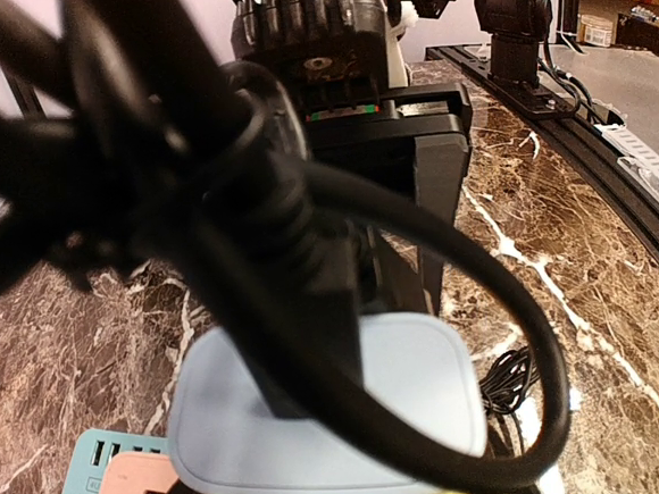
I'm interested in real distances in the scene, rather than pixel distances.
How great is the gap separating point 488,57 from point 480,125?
0.253m

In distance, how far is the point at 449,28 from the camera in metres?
0.603

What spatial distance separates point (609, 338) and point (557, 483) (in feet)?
0.303

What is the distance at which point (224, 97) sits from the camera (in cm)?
3.4

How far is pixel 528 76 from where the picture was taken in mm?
414

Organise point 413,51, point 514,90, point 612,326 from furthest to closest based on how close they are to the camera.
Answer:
point 413,51
point 514,90
point 612,326

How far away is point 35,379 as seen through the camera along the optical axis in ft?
0.690

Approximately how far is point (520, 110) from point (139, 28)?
0.451 metres

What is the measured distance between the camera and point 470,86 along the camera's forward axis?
18.08 inches

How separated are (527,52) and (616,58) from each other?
0.360m

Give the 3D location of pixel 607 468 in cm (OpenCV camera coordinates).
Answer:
(13.5, 10.4, 13.2)

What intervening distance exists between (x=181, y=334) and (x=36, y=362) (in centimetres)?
12.5

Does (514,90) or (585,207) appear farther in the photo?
(514,90)

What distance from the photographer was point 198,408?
0.163 feet

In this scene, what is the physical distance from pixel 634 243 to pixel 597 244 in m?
0.036

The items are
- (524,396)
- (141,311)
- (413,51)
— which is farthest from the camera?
(413,51)

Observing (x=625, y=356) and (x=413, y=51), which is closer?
(x=625, y=356)

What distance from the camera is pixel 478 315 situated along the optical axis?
212mm

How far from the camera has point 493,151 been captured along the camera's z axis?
33.7cm

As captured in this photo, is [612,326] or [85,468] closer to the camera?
[85,468]

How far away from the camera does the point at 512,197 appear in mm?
284

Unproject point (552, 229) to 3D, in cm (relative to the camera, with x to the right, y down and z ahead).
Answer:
(16.3, -1.3, 25.3)

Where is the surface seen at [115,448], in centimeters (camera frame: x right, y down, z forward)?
(-9.8, 9.3, 14.4)
